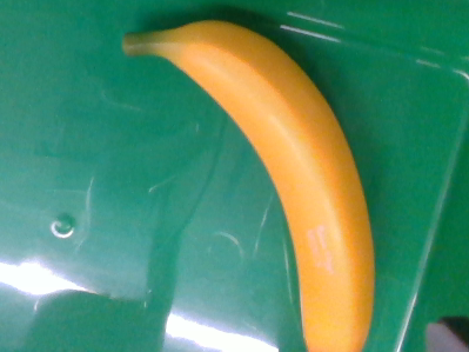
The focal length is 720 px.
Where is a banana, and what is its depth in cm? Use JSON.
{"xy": [288, 121], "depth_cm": 29.7}
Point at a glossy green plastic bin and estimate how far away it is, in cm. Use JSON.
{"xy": [32, 187], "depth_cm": 33.6}
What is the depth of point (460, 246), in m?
0.330
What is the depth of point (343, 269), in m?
0.306
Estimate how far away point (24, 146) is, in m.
0.333
